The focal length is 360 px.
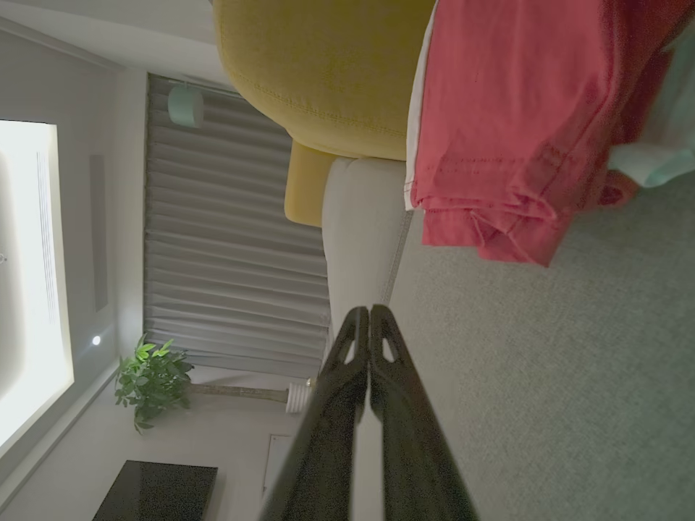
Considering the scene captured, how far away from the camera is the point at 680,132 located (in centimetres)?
11.5

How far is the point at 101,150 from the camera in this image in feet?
11.234

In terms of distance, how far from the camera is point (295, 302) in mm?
4153

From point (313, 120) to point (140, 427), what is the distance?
11.883 feet

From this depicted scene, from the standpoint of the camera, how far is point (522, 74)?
0.135 m

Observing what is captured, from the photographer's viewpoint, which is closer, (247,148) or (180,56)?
(180,56)

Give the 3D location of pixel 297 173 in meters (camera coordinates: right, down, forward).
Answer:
(-0.385, -0.680, 2.886)

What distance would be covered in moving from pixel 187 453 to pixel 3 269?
193.7 cm

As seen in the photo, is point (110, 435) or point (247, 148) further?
point (247, 148)

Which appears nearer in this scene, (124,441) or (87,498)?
(87,498)

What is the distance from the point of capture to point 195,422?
3360 millimetres

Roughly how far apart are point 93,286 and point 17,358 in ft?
3.778

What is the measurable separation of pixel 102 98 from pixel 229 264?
1.850 m

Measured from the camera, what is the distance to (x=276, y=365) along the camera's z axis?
170.76 inches

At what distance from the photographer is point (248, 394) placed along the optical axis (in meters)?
3.720

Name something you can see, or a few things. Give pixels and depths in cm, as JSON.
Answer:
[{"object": "potted plant", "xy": [152, 380], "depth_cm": 328.2}]

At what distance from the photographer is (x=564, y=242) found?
0.165 meters

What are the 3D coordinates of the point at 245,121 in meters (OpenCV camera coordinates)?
(-0.993, -1.346, 3.638)
